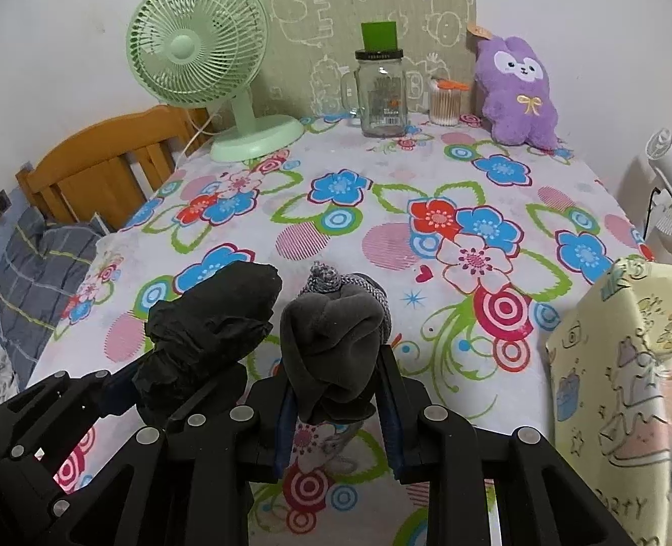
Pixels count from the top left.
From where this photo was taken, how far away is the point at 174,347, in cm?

About 11.8 centimetres

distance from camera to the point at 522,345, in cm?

About 18.8 centimetres

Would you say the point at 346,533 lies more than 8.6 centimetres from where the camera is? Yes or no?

Yes

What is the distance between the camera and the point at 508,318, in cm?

About 20.5 centimetres

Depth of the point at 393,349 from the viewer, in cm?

About 20.4 centimetres

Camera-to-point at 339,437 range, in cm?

About 16.7 centimetres

